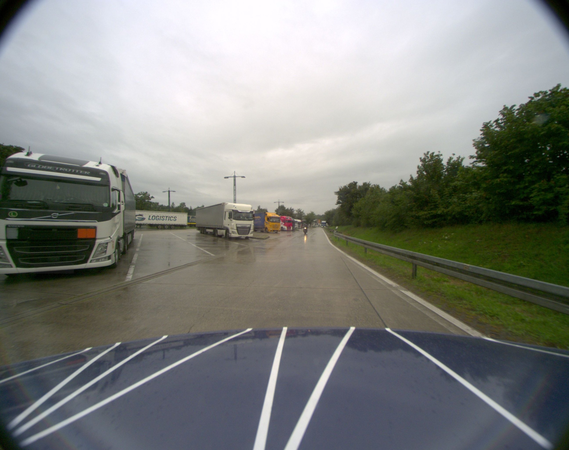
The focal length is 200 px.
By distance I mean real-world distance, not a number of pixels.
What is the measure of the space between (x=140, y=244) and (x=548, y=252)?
840 inches

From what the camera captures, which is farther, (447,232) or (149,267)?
(447,232)

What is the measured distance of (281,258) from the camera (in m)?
10.0

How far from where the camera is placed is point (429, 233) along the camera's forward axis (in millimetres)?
11093

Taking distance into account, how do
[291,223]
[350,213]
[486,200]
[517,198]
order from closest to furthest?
1. [517,198]
2. [486,200]
3. [350,213]
4. [291,223]

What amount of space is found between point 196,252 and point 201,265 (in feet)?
12.7

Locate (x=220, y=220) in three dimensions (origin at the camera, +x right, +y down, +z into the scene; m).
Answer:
(-7.69, -0.82, 23.46)

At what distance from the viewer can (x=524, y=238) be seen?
6222mm

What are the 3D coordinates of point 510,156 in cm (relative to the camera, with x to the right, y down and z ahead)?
(723, -225, 642)

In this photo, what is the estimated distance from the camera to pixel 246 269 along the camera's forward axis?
25.4 ft

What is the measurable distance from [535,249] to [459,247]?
7.43 ft

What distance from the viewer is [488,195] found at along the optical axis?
25.1 ft

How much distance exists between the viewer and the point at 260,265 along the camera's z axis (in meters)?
8.29

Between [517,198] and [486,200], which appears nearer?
[517,198]

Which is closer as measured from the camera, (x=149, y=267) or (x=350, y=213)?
(x=149, y=267)

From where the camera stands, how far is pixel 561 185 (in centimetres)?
544

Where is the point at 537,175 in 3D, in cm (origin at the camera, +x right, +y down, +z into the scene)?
(777, -160, 617)

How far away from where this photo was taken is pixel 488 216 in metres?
8.16

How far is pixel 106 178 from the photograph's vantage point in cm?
663

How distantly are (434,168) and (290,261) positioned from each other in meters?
9.27

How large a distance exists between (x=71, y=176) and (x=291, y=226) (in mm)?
48666

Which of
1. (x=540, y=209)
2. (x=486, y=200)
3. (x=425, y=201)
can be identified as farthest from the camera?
(x=425, y=201)

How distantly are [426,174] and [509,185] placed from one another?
4.05 meters
